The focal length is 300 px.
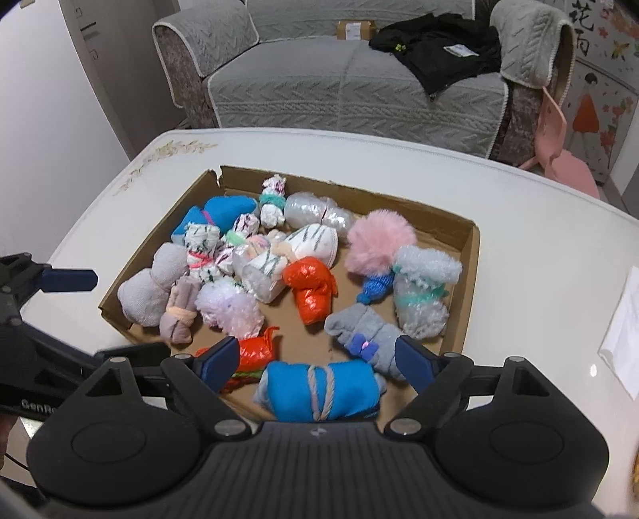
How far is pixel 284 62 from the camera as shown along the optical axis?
0.811 metres

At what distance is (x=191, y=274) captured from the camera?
0.826 ft

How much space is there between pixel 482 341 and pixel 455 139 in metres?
0.798

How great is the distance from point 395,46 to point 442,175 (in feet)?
2.614

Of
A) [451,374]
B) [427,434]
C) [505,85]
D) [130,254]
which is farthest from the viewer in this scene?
[505,85]

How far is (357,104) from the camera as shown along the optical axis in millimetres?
798

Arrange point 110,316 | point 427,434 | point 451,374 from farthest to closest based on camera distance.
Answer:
point 110,316, point 451,374, point 427,434

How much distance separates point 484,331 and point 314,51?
3.622ft

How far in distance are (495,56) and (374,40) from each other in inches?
16.97

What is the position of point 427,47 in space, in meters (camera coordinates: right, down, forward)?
(0.328, -0.769, 0.684)

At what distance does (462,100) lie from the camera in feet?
2.218

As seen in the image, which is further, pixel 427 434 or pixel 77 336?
pixel 77 336

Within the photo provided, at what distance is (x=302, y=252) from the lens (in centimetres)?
25.0

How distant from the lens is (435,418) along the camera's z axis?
0.062 metres

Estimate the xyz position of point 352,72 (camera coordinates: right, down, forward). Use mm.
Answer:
(83, -647, 730)

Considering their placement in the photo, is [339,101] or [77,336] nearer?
[77,336]

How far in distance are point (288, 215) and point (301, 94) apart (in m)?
0.775

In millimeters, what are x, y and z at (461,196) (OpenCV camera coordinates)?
(160, -105, 314)

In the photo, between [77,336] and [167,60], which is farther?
[167,60]

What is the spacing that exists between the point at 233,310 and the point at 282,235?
3.41 inches

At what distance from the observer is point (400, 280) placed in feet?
0.708

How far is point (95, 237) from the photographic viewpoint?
13.65 inches

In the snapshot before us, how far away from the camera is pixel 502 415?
0.057 metres
